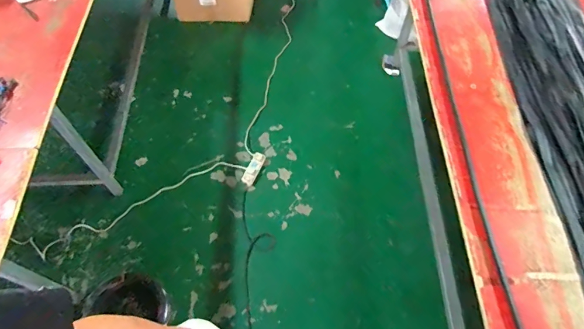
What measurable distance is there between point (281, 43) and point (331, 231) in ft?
4.559

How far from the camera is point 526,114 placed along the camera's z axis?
3.616 feet

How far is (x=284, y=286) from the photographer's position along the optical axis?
4.954ft

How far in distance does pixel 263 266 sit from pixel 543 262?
0.976m

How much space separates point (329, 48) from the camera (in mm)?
2465

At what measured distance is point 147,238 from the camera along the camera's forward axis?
161.0 centimetres

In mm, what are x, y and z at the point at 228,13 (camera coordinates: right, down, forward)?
(-382, -902, 2213)

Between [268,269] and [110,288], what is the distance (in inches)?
24.49

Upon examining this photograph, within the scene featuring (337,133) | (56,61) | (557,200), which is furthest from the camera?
(337,133)

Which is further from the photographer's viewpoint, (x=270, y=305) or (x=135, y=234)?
(x=135, y=234)

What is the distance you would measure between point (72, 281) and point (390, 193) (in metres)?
1.407

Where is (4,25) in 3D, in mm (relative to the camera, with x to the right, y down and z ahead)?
(-1009, -488, 1244)

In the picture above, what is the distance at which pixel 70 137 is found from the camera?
1.709 metres

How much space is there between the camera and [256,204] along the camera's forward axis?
1.709m

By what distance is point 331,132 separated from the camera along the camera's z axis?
6.706 ft

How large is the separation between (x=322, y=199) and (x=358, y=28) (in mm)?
1409

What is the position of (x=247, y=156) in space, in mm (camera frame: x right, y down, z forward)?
(-216, -36, 1805)

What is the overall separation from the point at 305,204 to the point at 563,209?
37.10 inches

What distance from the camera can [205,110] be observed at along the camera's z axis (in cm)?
188.3

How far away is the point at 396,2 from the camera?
6.707 feet

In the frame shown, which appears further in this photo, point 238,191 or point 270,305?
point 238,191

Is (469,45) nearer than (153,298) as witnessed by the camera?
Yes

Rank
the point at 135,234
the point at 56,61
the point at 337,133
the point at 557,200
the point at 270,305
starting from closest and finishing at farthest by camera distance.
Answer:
the point at 557,200
the point at 56,61
the point at 270,305
the point at 135,234
the point at 337,133
